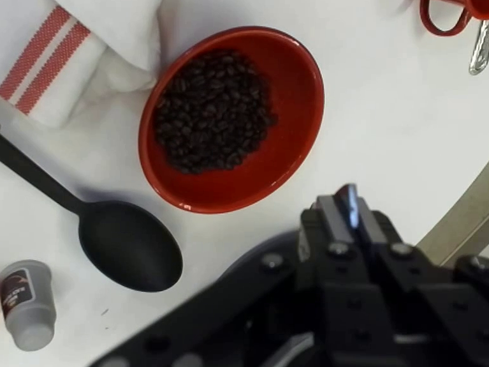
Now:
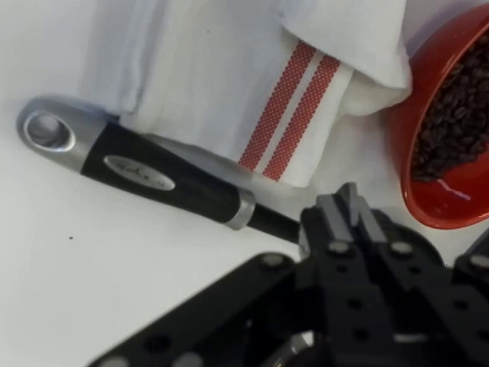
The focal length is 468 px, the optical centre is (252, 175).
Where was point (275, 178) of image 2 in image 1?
[25, 112]
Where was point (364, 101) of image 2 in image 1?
[123, 78]
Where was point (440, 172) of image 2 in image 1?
[198, 169]
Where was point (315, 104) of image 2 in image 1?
[66, 58]
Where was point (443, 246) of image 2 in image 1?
[211, 251]
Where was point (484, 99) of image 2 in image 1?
[242, 120]
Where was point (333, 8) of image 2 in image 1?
out of view
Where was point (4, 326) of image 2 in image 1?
out of view
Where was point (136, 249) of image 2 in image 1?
out of view
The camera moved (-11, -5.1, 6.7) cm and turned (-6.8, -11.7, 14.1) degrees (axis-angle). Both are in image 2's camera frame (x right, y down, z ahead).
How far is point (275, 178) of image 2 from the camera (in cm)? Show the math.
Match in image 1: (25, 112)
Lens distortion: small
Without the rotation = (25, 112) rotated by (6.8, 11.7, -14.1) degrees = (116, 105)
Disparity in x = 116 - 275 = -159 px
Pixels from centre = 116 - 252 = -136 px
Depth = (focal length * move right - pixels from centre * move ahead) / disparity = (468 * (-11) - (-136) * 6.7) / (-159) = (-5148 - (-911.2)) / (-159) = -4236.8 / (-159) = 26.6 cm
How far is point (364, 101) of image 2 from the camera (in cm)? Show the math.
Match in image 1: (123, 78)
Lens distortion: small
Without the rotation = (123, 78) rotated by (6.8, 11.7, -14.1) degrees = (193, 47)
Disparity in x = 193 - 364 = -171 px
Pixels from centre = 193 - 252 = -59 px
Depth = (focal length * move right - pixels from centre * move ahead) / disparity = (468 * (-11) - (-59) * 6.7) / (-171) = (-5148 - (-395.3)) / (-171) = -4752.7 / (-171) = 27.8 cm
